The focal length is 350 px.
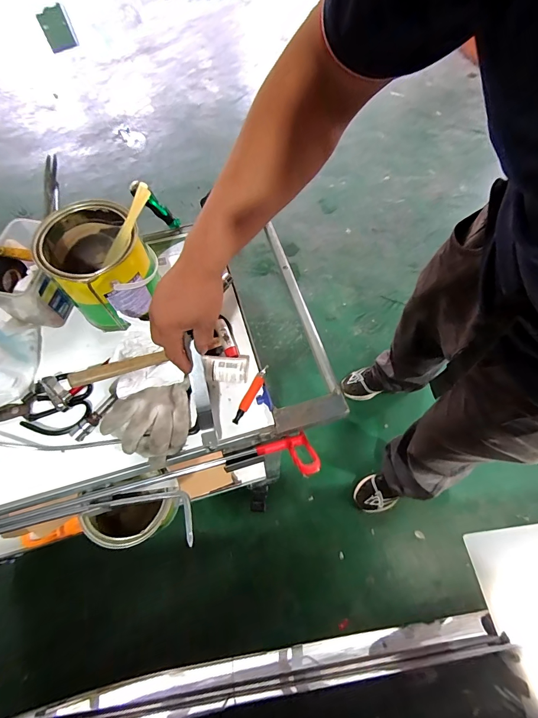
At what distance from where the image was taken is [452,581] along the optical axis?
1.011 meters

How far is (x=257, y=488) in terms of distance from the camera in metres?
1.080

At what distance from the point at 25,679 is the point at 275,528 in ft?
2.676

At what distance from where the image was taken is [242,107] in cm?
200.5

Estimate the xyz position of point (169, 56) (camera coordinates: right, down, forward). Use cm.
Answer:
(-63.0, -191.1, 218.4)

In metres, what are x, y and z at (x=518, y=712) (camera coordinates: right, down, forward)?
(0.334, 0.474, 0.463)

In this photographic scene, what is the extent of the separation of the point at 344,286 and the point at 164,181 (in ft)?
3.475

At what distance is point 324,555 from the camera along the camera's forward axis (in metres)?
1.045

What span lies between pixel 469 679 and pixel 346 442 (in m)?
0.672

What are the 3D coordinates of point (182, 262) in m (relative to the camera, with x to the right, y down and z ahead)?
(-0.100, -0.112, 0.401)

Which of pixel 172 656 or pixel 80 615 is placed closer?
pixel 172 656

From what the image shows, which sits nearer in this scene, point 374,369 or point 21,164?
point 374,369

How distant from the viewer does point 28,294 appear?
56.6 cm

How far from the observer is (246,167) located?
359 millimetres

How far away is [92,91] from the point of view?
2.039 m

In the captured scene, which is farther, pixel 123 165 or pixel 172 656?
pixel 123 165

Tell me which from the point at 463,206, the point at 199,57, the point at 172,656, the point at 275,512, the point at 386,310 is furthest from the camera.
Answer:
the point at 199,57

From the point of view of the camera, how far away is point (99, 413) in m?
0.559

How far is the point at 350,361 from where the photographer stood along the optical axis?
131.5 centimetres

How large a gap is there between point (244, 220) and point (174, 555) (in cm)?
95.6

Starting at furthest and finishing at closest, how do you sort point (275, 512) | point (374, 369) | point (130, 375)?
1. point (374, 369)
2. point (275, 512)
3. point (130, 375)

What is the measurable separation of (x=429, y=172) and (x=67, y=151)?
1838 mm

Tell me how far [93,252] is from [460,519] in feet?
4.220
